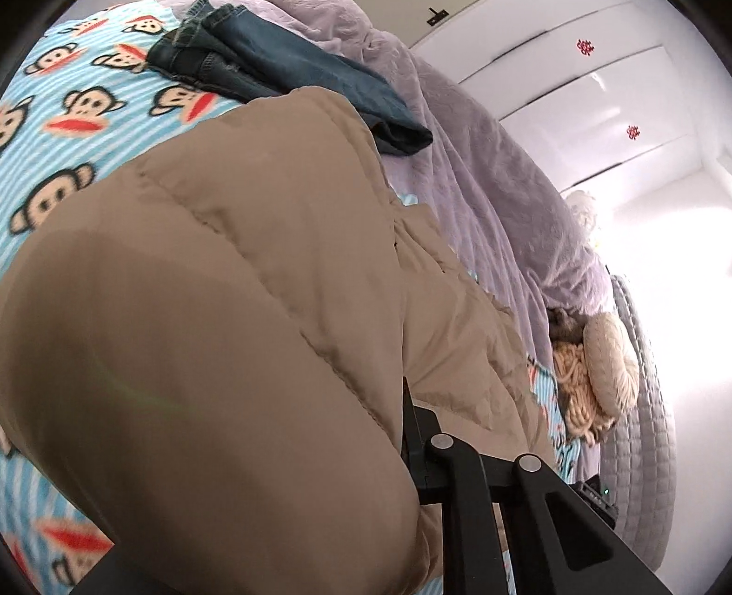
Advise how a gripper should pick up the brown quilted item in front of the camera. Pinch a fold of the soft fabric firmly and lift slowly so that it doesn't slip or snag.
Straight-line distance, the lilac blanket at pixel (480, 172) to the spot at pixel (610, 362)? 660 mm
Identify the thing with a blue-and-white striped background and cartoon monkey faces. It is a patterned fabric bed covering, such as a sheet.
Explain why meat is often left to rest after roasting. Resting lets the juices settle back through the meat, so less is lost when it is cut.
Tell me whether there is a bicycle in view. No, there is no bicycle in view.
